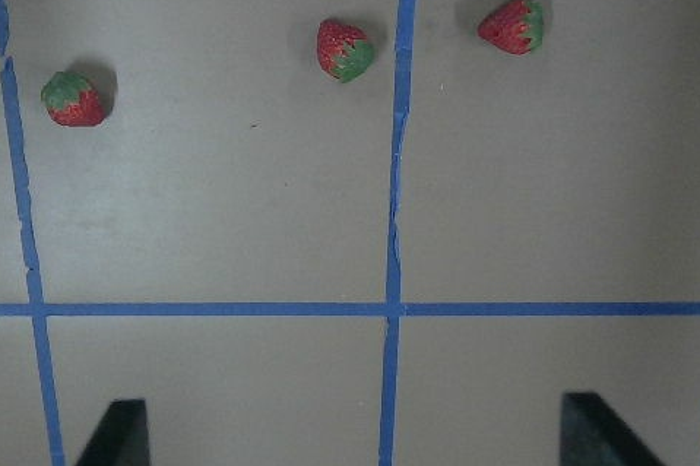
Relative to the gripper's current aim, how far over and up or down is the strawberry at (512, 27)?
1) 0.106 m to the left, then 0.113 m up 2) 0.106 m to the right, then 0.113 m down 3) 0.106 m to the right, then 0.113 m up 4) 0.106 m to the left, then 0.113 m down
Answer: 3
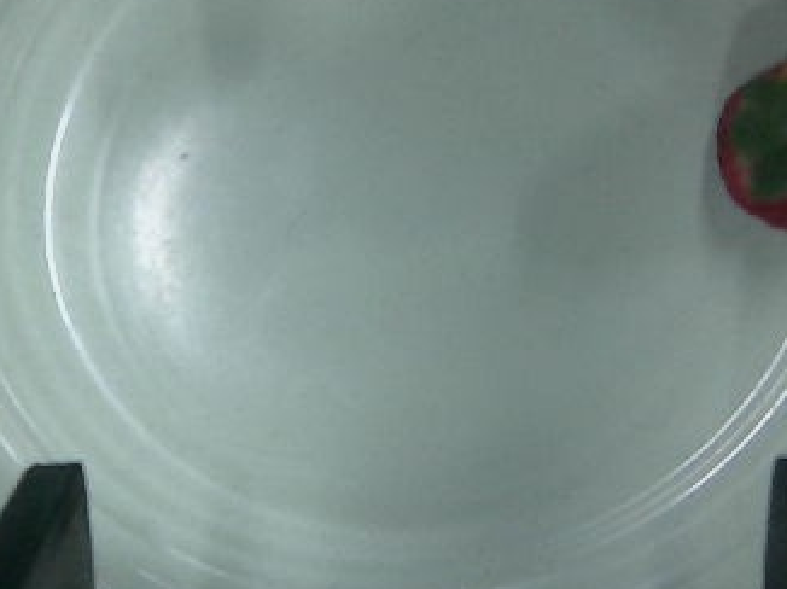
Relative to the gripper's current aim, how far over and up or down is the plate at (274, 189)?
1) 0.025 m to the right, then 0.033 m down 2) 0.025 m to the left, then 0.033 m up 3) 0.025 m to the left, then 0.033 m down 4) 0.025 m to the right, then 0.033 m up
Answer: 2
